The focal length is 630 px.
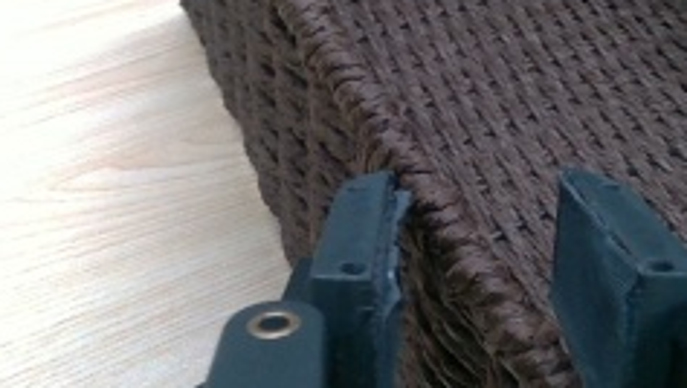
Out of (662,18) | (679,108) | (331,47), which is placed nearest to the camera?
(331,47)

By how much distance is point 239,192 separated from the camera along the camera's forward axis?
255mm

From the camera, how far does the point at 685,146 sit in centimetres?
25.8

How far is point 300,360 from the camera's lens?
0.212ft

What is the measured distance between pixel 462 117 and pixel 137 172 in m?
0.136

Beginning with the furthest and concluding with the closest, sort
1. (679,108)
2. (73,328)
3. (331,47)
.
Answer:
(679,108), (73,328), (331,47)

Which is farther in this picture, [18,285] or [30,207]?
[30,207]

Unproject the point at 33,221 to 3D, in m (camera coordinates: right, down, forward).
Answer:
(-0.114, 0.010, 0.248)

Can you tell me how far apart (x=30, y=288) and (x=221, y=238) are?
2.59 inches

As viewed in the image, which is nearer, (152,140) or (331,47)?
(331,47)

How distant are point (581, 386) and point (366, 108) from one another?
0.215 feet

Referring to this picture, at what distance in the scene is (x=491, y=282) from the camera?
89mm

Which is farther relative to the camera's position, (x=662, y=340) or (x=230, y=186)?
(x=230, y=186)

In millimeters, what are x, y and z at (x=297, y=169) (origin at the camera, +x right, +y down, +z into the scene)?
(-14, -8, 195)

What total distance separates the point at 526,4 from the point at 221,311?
0.218 m

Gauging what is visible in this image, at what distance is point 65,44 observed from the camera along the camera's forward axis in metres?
0.310

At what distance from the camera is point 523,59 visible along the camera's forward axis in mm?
295

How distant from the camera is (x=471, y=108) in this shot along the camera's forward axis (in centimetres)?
27.5

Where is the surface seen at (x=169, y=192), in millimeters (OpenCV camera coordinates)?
(-67, -1, 255)

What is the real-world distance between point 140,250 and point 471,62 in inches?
6.60

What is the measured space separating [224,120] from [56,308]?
100mm

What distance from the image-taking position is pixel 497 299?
0.088 meters

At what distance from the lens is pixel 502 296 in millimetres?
88
